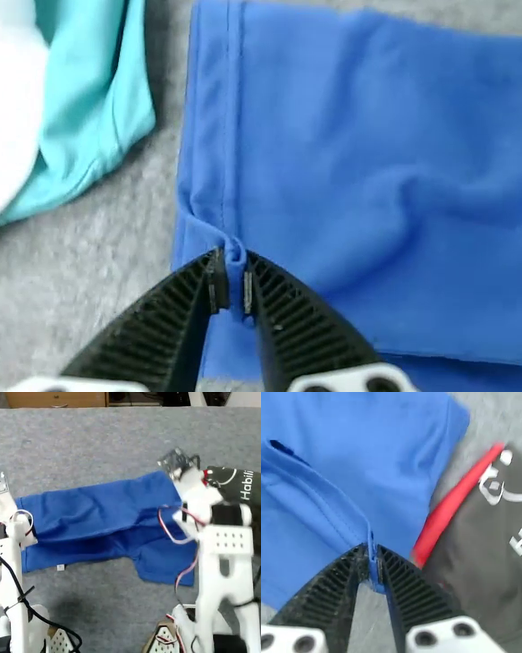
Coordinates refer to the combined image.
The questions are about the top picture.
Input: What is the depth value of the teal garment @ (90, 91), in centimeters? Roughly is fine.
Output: 16 centimeters
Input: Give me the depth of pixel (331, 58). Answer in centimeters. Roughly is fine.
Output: 17 centimeters
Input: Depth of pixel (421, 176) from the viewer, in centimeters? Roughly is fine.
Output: 17 centimeters
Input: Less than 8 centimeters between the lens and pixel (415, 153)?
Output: Nope
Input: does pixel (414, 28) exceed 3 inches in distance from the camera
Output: Yep
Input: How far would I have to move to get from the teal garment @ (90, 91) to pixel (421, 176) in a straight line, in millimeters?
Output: 138 millimeters
